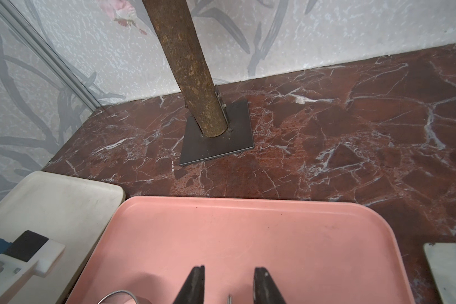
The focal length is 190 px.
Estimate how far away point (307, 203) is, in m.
0.230
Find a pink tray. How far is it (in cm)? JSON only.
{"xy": [326, 248], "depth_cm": 20.5}
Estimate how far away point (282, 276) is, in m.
0.202
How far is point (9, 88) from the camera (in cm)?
50.4
